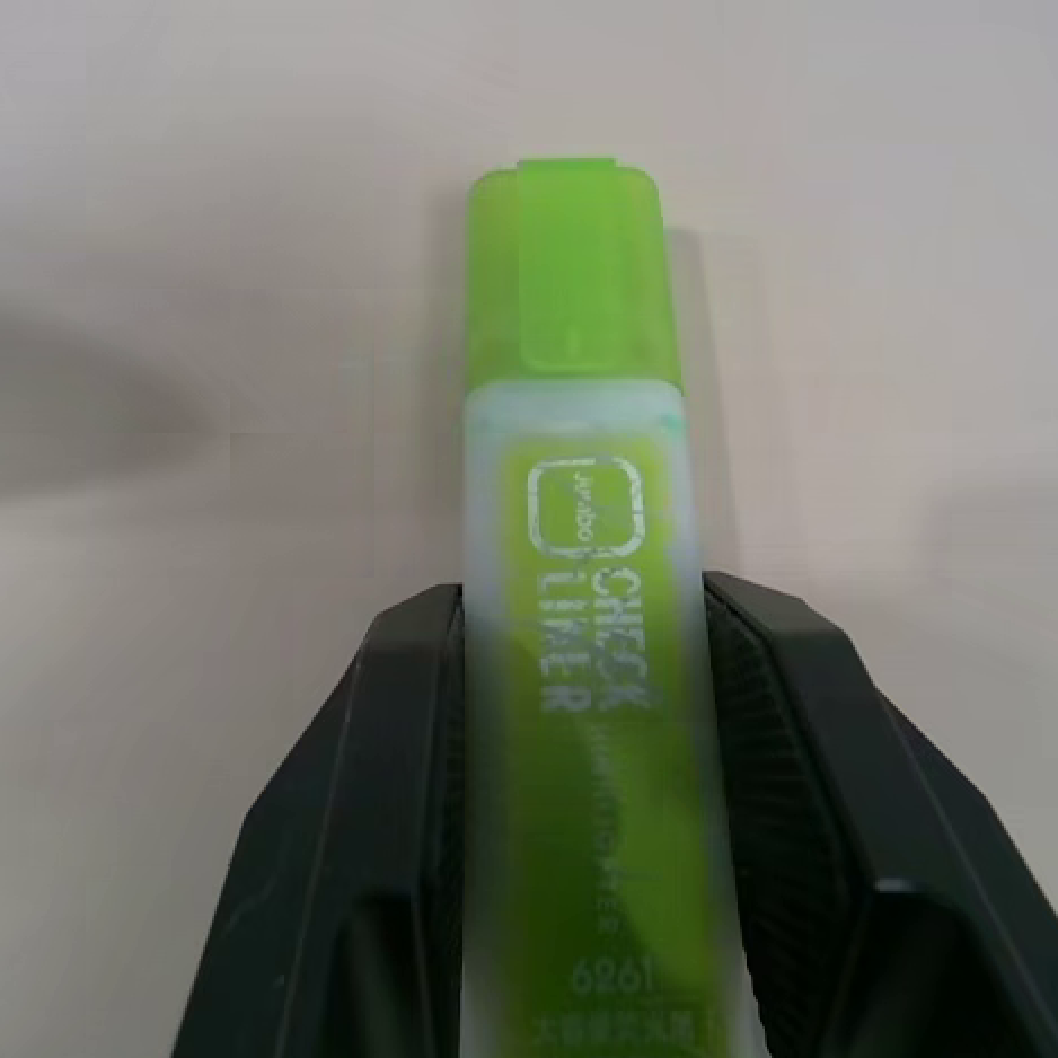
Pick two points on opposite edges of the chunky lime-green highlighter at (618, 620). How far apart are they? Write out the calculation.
True size ≈ 2.3 cm
Endpoints: (468, 620), (704, 620)
Apparent size = 704 - 468 = 236 px
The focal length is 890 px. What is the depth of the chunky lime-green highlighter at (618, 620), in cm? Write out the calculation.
Distance from the camera = focal length * true size / apparent size = 890 * 2.3 / 236 = 8.7 cm
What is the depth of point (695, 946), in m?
0.07
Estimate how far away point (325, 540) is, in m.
0.11
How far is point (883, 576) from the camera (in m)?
0.11
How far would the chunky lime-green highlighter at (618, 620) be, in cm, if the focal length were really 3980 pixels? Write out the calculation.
Distance from the camera = focal length * true size / apparent size = 3980 * 2.3 / 236 = 38.8 cm
